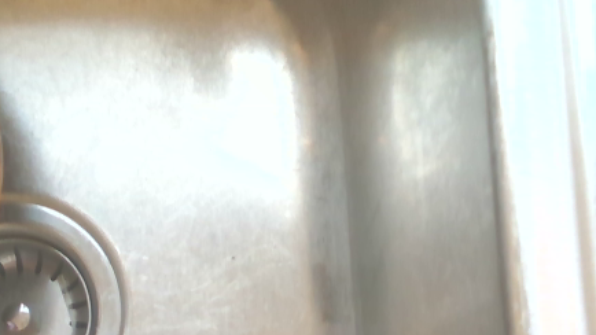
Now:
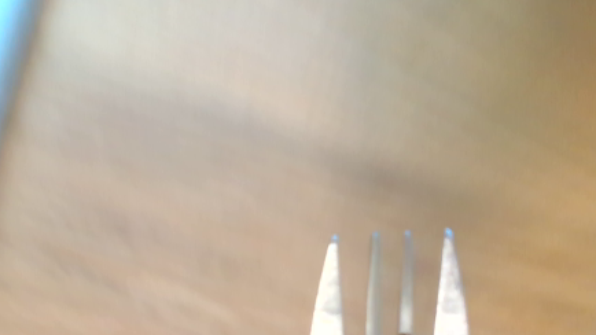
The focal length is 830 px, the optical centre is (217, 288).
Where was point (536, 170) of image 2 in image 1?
out of view
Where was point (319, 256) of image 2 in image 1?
out of view
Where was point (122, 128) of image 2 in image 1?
out of view
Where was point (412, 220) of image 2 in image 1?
out of view
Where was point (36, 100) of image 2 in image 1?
out of view
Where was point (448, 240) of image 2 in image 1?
out of view
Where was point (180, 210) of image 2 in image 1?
out of view
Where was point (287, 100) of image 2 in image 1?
out of view
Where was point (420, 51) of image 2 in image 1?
out of view
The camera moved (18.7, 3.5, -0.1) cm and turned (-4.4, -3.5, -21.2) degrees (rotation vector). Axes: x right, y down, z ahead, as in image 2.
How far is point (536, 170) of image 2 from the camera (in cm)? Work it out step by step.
In image 1: out of view, so can't triangulate
Estimated depth ≈ 21.2 cm
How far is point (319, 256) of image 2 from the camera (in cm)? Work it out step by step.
In image 1: out of view, so can't triangulate
Estimated depth ≈ 21.1 cm
